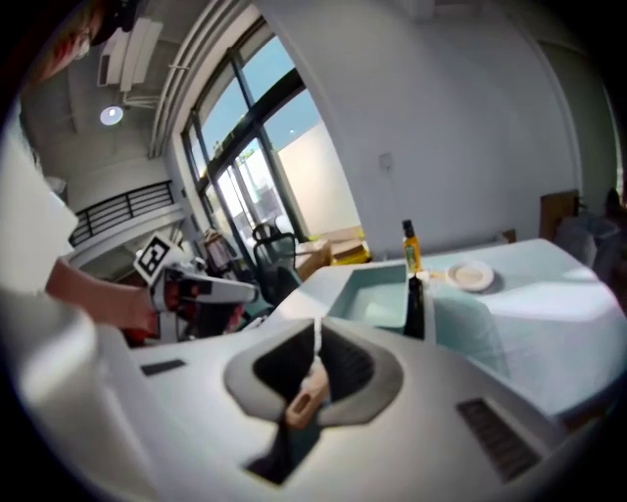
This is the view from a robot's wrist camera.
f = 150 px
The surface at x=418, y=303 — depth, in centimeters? 29.1 cm
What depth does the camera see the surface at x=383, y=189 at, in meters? 1.066 m
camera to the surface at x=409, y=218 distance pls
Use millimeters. 1049 mm
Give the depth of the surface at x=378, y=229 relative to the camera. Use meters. 1.211 m
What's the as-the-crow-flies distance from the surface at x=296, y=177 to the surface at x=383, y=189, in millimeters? 1092 mm
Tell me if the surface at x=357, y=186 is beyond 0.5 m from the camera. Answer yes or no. yes
